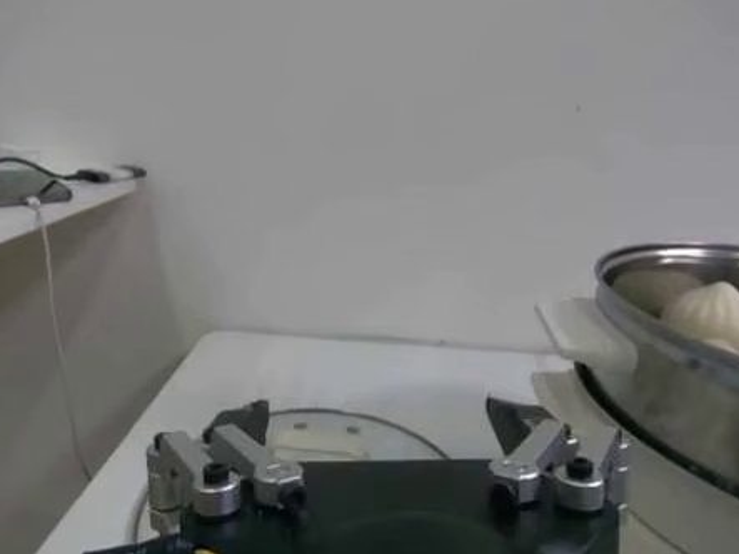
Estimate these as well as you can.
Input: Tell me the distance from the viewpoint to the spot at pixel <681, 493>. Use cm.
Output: 30.6 cm
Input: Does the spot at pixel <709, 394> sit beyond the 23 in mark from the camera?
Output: no
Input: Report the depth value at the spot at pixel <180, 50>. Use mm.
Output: 680 mm
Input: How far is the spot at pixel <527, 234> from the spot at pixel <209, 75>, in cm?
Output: 45.3 cm
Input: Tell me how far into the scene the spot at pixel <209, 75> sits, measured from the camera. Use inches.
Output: 27.0 in
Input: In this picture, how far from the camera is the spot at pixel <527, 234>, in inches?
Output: 28.4 in
